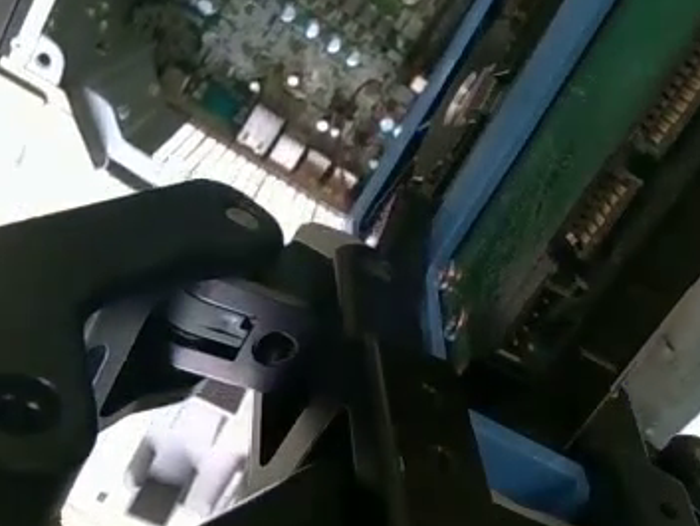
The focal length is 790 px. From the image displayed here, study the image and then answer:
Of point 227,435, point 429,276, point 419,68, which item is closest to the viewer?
point 429,276

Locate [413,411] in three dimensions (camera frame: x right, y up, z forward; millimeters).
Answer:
(7, -17, 89)

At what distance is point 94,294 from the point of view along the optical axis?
89 millimetres

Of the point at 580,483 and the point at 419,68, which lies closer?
the point at 580,483

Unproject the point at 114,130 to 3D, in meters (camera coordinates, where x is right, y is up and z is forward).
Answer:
(-0.100, 0.056, 0.349)

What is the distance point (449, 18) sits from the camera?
1.434 ft

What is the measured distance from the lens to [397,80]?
0.454 meters

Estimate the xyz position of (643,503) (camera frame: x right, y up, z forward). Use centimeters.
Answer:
(3.6, -3.0, 9.3)

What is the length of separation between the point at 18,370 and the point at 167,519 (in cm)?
58.3

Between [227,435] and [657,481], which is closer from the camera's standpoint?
[657,481]

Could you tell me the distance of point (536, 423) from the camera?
0.366 ft

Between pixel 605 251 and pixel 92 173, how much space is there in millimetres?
281

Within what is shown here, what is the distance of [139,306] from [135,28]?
377 millimetres

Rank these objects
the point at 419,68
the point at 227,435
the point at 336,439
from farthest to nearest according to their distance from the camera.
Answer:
the point at 227,435 → the point at 419,68 → the point at 336,439

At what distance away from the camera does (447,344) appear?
0.117 metres

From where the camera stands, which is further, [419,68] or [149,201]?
[419,68]

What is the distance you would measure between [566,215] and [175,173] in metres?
0.294

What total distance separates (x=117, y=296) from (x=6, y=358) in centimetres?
1.9

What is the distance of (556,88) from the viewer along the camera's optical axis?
0.404 feet

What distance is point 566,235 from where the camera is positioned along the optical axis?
0.106 m

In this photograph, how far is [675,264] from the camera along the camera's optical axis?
102mm

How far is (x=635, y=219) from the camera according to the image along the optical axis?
102mm
